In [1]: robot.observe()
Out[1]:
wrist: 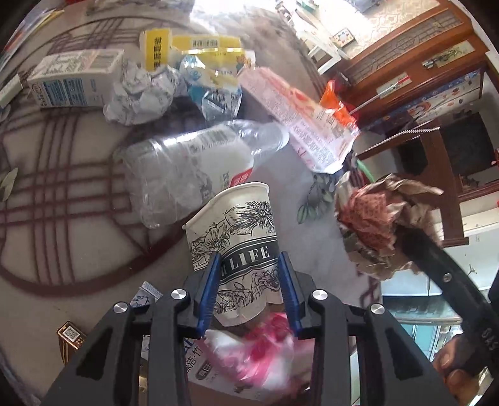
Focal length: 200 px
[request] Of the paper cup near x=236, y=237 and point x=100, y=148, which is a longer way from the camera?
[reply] point x=100, y=148
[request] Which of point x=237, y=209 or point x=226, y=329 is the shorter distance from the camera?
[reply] point x=237, y=209
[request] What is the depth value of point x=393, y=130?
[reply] 2.274 metres
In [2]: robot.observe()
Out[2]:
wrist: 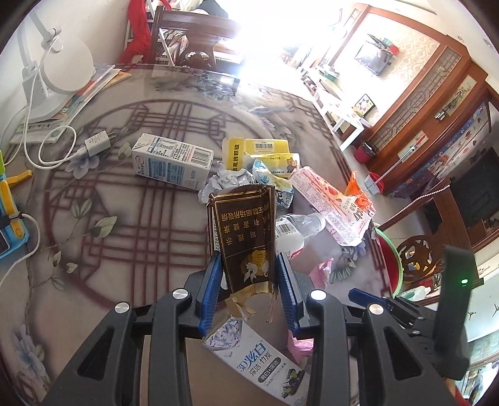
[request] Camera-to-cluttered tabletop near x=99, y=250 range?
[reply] 0.186 metres
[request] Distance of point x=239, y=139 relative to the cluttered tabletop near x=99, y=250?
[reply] 0.247 metres
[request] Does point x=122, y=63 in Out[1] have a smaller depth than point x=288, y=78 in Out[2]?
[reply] yes
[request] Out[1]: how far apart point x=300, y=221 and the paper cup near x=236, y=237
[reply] 0.132 metres
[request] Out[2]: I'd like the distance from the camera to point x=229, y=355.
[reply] 0.152 metres
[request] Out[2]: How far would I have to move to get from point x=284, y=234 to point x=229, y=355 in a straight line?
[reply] 0.149 metres
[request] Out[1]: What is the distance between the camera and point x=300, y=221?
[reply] 0.228 metres
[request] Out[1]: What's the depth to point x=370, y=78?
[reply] 1.613 metres
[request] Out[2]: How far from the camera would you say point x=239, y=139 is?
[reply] 0.281 metres
